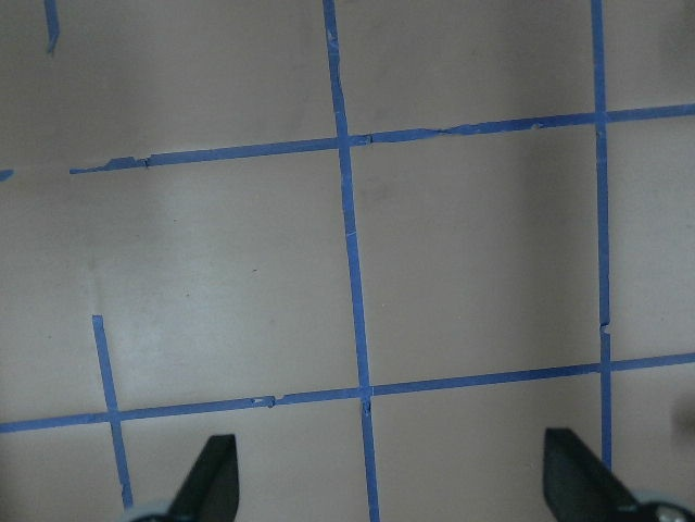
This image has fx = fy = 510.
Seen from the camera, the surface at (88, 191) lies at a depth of 0.462 m.
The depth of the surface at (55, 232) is 0.467 m.
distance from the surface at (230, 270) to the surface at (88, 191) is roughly 0.147 m
